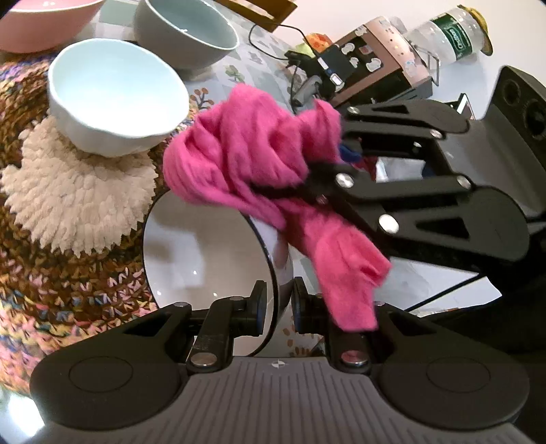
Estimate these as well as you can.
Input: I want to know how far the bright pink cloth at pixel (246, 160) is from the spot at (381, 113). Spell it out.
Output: nine centimetres
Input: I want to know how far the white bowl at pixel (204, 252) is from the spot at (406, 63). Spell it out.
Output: seventy-six centimetres
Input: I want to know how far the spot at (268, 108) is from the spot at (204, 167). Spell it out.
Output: four centimetres
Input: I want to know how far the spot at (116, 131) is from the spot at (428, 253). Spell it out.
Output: eighteen centimetres
